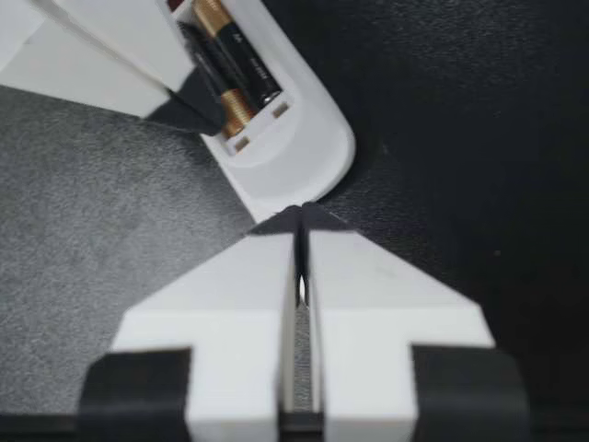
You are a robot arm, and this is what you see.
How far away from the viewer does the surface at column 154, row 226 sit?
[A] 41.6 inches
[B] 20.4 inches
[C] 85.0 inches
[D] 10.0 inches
[D] 10.0 inches
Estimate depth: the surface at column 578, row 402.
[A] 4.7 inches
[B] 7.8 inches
[B] 7.8 inches
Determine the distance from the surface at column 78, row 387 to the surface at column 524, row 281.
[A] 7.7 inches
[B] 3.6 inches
[A] 7.7 inches
